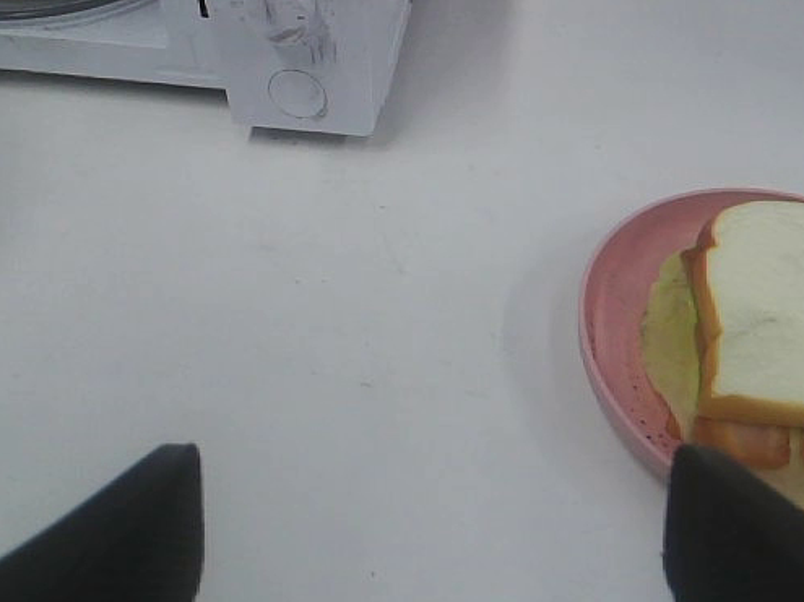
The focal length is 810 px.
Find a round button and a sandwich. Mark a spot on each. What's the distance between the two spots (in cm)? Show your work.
Round button: at (296, 91), depth: about 50.1 cm
Sandwich: at (790, 359), depth: about 37.5 cm
Offset across the image: about 29.3 cm
Depth offset = 50.1 - 37.5 = 12.6 cm
Straight-line distance = sqrt(offset across the image^2 + depth offset^2) = sqrt(29.3^2 + 12.6^2) = 31.9 cm
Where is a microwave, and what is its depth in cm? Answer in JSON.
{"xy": [285, 21], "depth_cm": 44.5}
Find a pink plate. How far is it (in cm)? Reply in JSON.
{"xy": [621, 275], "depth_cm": 45.1}
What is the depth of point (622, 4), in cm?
66.2
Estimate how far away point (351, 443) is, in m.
0.40
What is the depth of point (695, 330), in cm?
40.5
